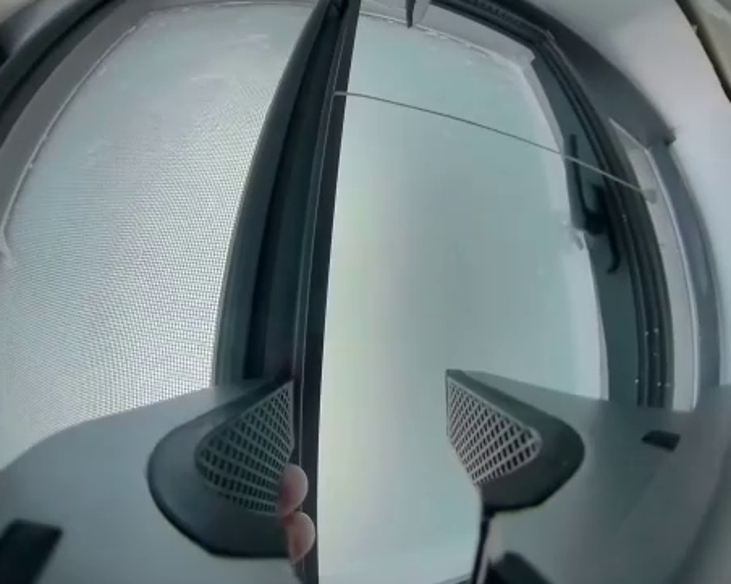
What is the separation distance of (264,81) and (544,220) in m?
0.37

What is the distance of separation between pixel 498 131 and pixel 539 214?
0.414 feet

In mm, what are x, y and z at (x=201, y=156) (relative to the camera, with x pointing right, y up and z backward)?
(-161, 128, -189)

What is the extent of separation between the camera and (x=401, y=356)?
0.18 m

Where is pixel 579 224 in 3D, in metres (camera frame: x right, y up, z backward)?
(0.256, 0.074, -0.226)

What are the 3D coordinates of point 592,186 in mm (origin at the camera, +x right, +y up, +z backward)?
(295, 127, -227)

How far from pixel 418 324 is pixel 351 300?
5.6 cm

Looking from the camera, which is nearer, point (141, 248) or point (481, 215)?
point (141, 248)

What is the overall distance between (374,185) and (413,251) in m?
0.07

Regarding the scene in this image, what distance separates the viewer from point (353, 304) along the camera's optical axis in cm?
18.5

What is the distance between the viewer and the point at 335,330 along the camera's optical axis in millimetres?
179

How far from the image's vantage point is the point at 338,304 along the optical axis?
0.601ft

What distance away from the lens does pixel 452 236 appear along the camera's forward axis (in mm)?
214

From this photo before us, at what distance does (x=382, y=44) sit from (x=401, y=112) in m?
0.16

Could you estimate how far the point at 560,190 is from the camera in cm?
26.3

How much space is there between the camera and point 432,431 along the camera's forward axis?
18.0cm

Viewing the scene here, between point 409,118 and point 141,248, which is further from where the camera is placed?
point 409,118

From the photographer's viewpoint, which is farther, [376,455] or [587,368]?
[587,368]

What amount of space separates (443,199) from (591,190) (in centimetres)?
21.3

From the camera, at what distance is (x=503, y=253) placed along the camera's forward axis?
0.22 metres

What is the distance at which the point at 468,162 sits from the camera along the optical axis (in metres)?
0.24
